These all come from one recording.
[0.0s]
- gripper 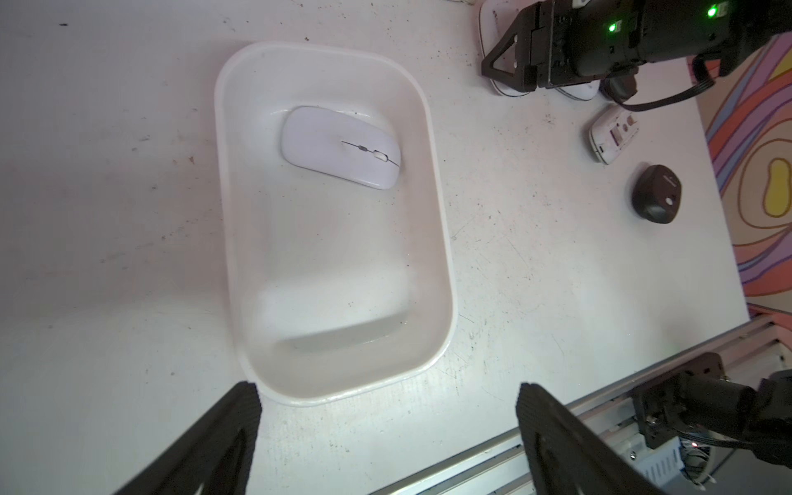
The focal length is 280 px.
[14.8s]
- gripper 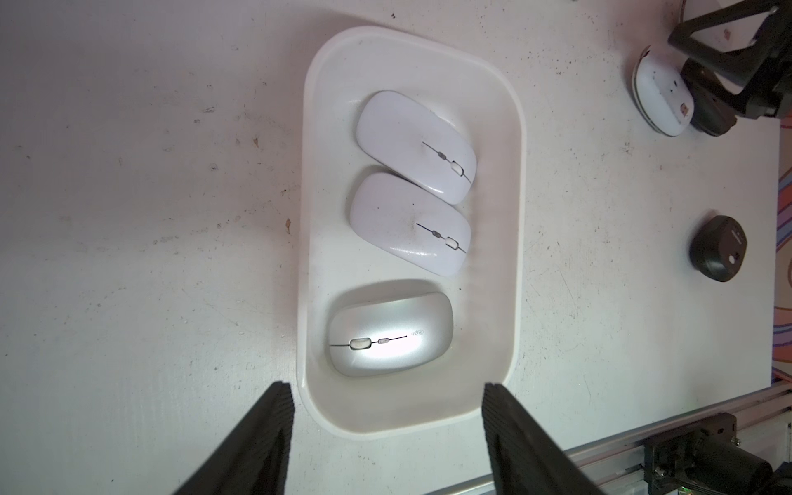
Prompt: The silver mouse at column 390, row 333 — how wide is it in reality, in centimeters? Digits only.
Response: 5.5

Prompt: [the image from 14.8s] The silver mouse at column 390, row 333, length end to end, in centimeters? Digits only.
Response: 10.7

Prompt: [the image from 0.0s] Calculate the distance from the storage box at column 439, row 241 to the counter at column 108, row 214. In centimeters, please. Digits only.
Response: 25.8

